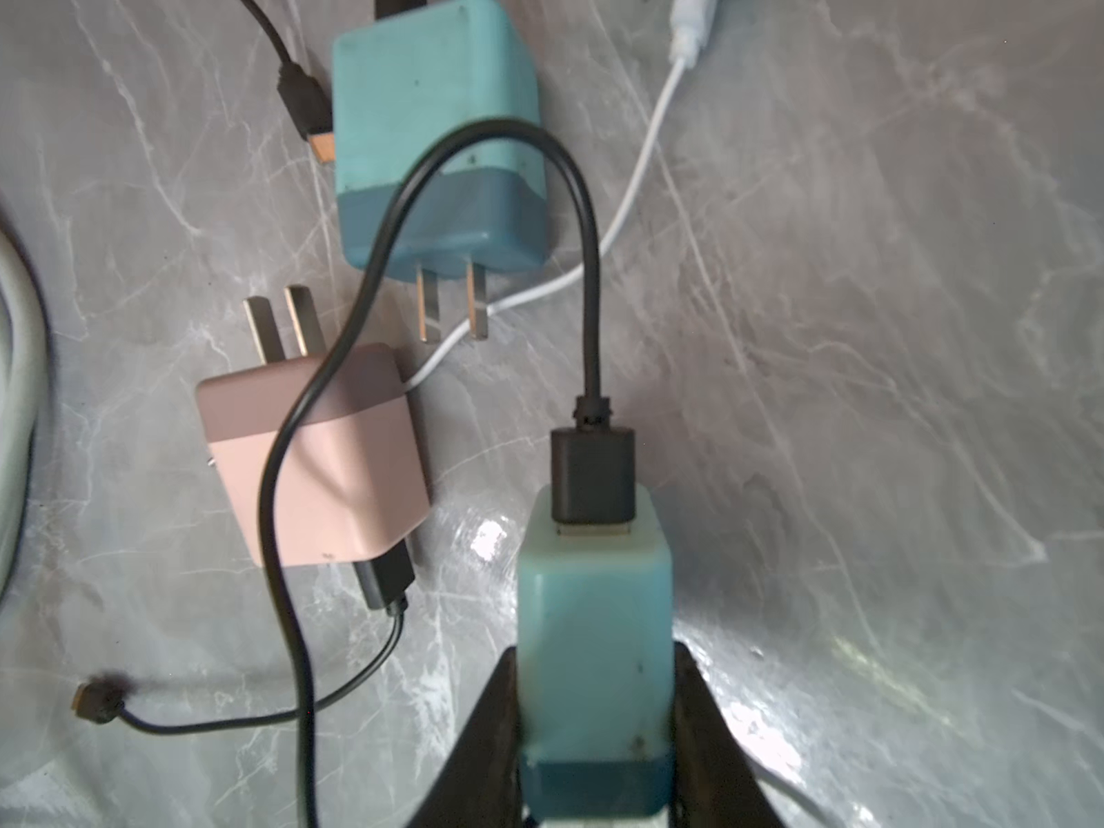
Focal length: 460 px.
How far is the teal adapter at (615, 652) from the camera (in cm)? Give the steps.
Physical size ≈ 2.6 cm
Endpoints: (517, 654), (673, 652)
Size in pixels = √((673 − 517)² + (654 − 652)²) = 156 px
Depth = focal length × physical size / size in pixels = 460 × 2.6 / 156 = 7.7 cm
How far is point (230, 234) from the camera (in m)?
0.139
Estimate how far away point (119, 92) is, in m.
0.145
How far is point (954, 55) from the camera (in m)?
0.090
